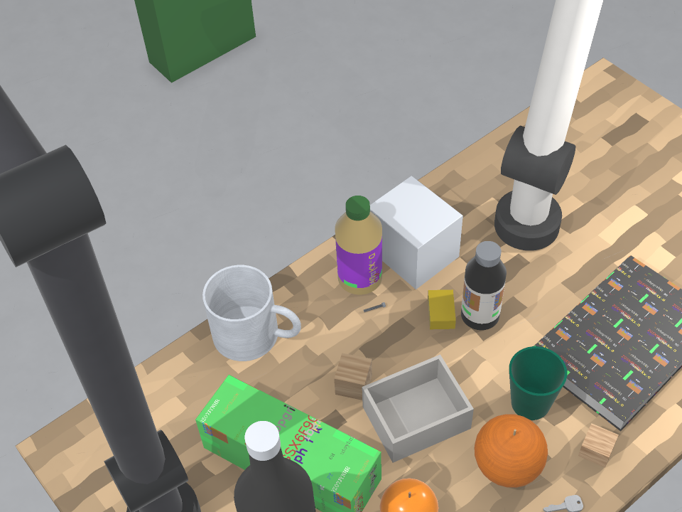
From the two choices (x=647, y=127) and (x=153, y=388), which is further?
(x=647, y=127)

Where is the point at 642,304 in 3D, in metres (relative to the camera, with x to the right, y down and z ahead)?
(0.384, 0.062, 1.284)

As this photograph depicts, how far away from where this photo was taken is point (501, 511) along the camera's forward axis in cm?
114.5

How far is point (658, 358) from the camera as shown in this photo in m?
1.235

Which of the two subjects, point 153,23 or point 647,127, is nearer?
point 647,127

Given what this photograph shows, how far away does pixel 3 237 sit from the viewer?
2.130 feet

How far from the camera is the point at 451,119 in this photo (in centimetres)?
262.4

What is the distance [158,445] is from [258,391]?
7.76 inches

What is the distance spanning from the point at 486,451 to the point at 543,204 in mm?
365

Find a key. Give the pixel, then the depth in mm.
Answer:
(567,505), 1143 mm

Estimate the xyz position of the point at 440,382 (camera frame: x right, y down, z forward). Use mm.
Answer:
(122, 156, 1246)

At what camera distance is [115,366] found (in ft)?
2.741

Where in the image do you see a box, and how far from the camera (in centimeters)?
[302, 441], 112.8 centimeters

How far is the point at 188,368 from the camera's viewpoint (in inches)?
50.23

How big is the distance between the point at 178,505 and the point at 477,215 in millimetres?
583

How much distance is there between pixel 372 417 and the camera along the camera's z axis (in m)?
1.202

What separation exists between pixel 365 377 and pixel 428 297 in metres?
0.164

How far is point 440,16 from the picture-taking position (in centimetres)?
287.8
